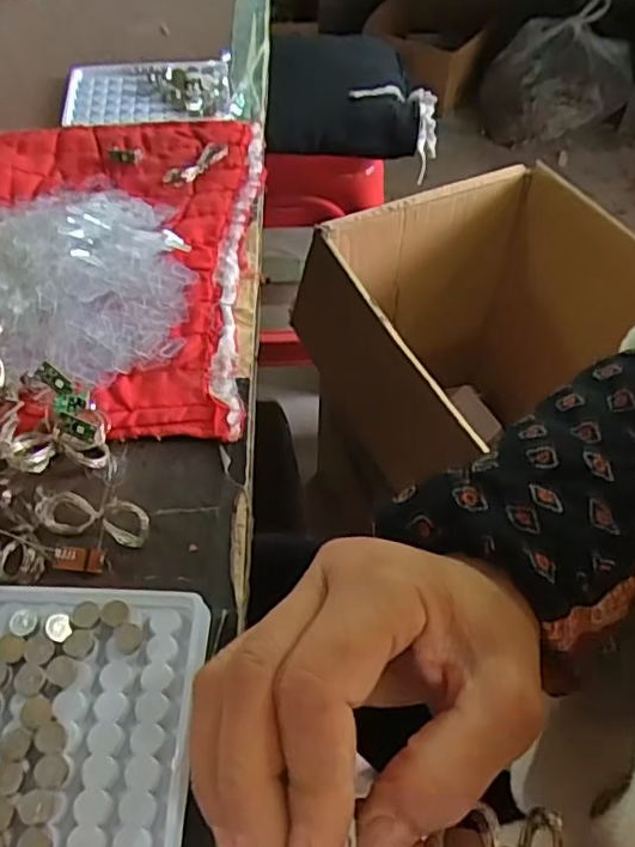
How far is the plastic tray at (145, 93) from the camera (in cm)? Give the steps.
Edge pixels: (64, 97), (230, 89)
True size ≈ 13.7 cm
Apparent size = √((230 - 64)² + (97 - 89)²) = 166 px
Focal length ≈ 680 px
Depth = focal length × true size / apparent size = 680 × 13.7 / 166 = 56.1 cm
